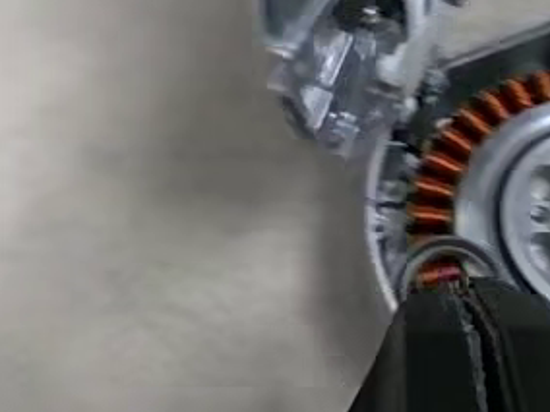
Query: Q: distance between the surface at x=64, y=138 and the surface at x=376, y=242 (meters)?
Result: Approx. 0.084 meters
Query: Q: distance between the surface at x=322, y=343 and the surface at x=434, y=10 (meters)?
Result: Approx. 0.070 meters
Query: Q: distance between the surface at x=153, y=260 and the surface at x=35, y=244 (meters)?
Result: Approx. 0.026 meters
